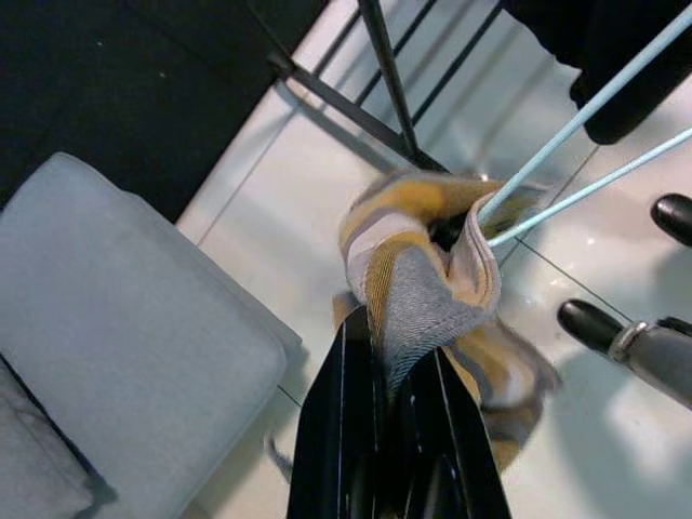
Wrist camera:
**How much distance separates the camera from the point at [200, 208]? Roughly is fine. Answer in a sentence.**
Relative to the camera, the point at [200, 208] sits at a depth of 40 inches.

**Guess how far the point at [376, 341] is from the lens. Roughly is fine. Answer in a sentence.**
The camera is separated from the point at [376, 341] by 3 inches.

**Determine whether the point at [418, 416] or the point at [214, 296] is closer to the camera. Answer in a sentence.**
In the depth comparison of the point at [418, 416] and the point at [214, 296], the closer one is the point at [418, 416].

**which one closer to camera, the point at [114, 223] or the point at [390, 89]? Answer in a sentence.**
Measured from the camera, the closer of the point at [114, 223] and the point at [390, 89] is the point at [390, 89].

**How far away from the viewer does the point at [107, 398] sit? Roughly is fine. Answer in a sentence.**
The depth of the point at [107, 398] is 26 inches.

